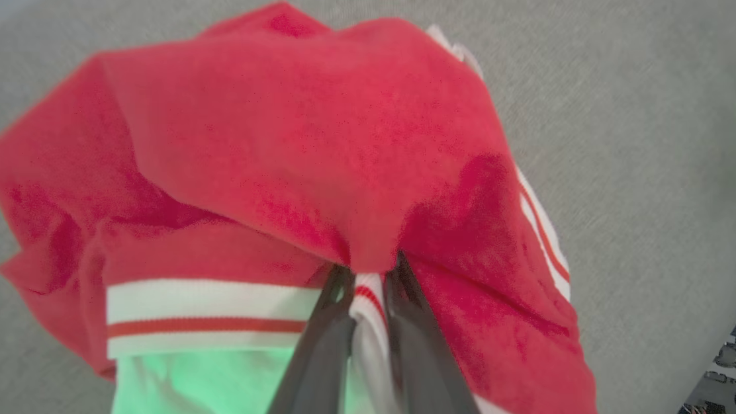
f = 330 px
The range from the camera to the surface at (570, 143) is 188 millimeters.
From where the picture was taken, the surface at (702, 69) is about 215 millimeters away.
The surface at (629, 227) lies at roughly 189 millimeters from the camera.
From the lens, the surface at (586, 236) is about 183 millimeters away.
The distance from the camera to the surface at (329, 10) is 189 millimeters.
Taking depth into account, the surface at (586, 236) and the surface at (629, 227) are 33 millimeters apart.
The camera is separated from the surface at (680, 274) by 193 millimeters.
